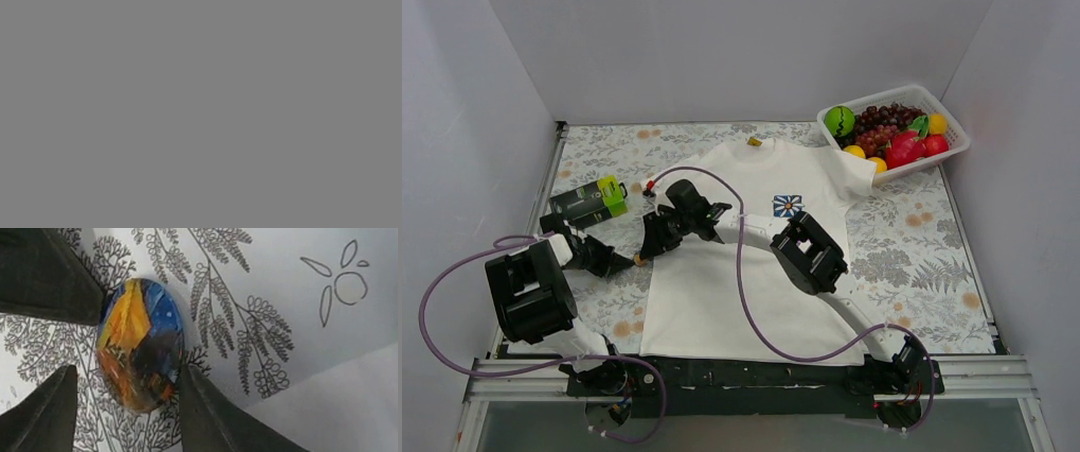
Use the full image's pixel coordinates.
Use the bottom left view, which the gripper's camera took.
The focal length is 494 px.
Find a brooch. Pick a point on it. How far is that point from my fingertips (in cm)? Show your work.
Where the fingertips would meet: pixel (127, 376), depth ≈ 14.9 cm
Brooch: pixel (143, 343), depth ≈ 15.4 cm
Forward = object depth - fingertip depth = 15.4 - 14.9 = 0.5 cm
Right of the fingertips ≈ 0.5 cm
Down from the fingertips ≈ -1.0 cm
Straight-line distance = √(forward² + right² + down²) = √(0.5² + 0.5² + (-1.0)²) = 1.2 cm
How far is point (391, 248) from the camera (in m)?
0.115
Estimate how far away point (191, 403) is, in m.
0.120
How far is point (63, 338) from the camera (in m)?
0.194
